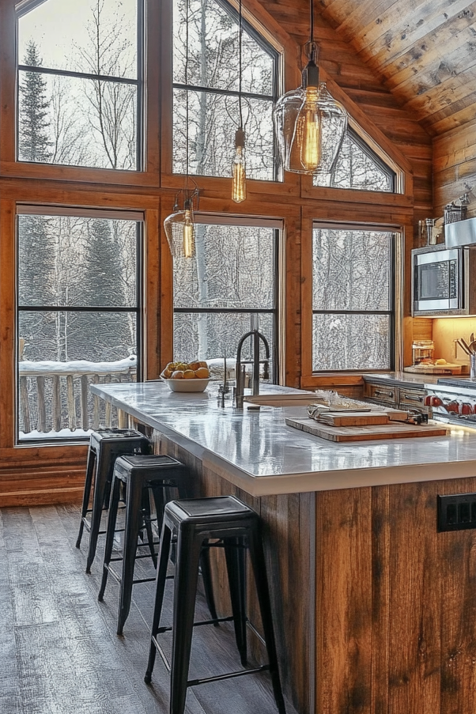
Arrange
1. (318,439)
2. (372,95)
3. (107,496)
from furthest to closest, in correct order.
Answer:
(372,95), (107,496), (318,439)

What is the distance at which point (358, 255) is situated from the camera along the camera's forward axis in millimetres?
6199

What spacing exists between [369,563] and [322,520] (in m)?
0.20

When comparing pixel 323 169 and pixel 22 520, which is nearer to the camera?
pixel 323 169

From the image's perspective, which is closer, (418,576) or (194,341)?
(418,576)

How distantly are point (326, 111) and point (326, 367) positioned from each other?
12.9 feet

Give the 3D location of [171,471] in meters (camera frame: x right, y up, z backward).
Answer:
(-0.29, -0.51, -3.19)

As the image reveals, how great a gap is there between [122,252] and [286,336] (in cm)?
148

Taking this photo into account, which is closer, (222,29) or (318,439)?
(318,439)

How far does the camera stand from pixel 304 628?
2.23 meters

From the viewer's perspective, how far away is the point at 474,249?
5.36 m

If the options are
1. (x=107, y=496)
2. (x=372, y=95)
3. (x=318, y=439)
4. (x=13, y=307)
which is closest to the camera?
(x=318, y=439)

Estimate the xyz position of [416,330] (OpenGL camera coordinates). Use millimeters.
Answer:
(1589, 240, -6290)

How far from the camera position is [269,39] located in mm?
5898

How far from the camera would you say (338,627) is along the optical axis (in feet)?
6.39

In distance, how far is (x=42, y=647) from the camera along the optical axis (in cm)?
290

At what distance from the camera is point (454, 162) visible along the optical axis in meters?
5.99

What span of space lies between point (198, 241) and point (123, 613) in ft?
11.0

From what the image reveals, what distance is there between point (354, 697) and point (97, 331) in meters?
3.92

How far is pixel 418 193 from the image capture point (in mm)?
6260

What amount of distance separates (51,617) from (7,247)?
2.86 m

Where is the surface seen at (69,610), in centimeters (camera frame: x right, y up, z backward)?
(-76, -114, -329)

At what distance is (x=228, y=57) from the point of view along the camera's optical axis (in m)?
5.81
